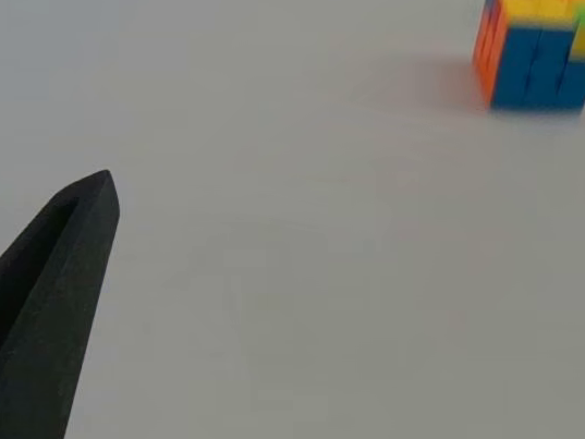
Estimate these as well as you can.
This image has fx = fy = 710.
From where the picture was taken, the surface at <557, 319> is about 28.4 centimeters away.
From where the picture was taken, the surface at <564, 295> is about 29.3 centimeters away.
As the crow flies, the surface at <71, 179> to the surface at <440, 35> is 25.3 centimeters.
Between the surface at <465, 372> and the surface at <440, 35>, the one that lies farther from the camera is the surface at <440, 35>.
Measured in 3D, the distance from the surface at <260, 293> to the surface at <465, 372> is 8.8 centimeters.
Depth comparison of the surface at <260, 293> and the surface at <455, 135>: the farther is the surface at <455, 135>.
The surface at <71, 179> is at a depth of 34.5 centimeters.
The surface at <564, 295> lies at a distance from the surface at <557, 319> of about 1.4 centimeters.
